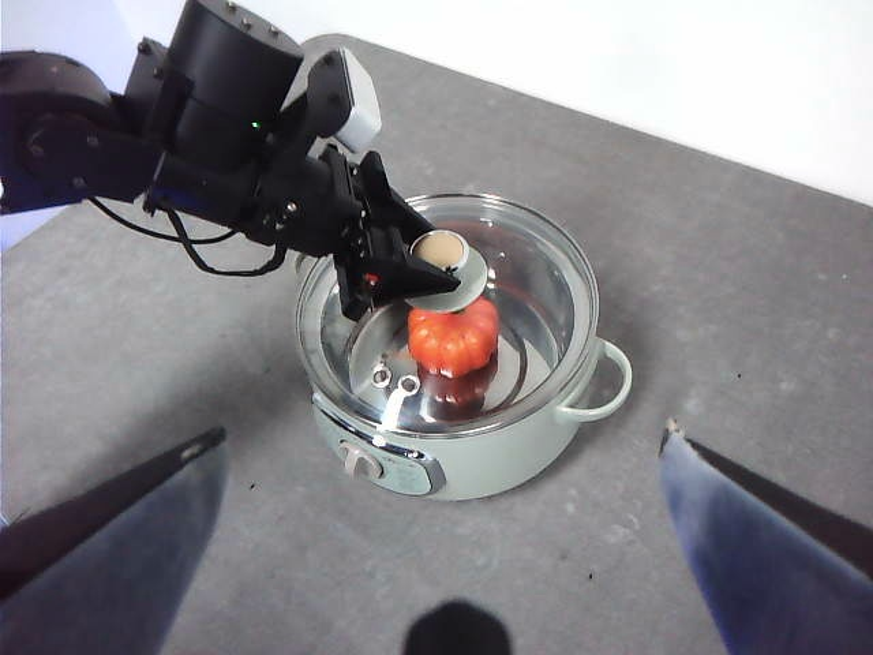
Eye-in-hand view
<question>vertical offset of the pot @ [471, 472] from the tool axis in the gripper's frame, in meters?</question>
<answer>down 0.198</answer>
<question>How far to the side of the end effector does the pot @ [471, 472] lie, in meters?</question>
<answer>right 0.019</answer>
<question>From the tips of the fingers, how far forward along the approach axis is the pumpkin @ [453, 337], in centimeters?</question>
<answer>34.9</answer>
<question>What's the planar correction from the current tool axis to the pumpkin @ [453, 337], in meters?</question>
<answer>right 0.006 / down 0.119</answer>
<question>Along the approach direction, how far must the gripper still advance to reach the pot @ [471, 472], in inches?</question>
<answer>10.8</answer>
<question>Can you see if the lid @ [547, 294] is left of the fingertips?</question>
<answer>No</answer>
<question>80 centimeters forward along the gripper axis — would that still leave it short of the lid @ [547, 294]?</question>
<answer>No</answer>
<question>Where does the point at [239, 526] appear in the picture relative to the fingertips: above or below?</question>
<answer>Below</answer>
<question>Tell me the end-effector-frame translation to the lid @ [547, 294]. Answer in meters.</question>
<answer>right 0.088 / down 0.095 / forward 0.391</answer>
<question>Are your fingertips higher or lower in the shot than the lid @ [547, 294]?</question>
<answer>Lower</answer>
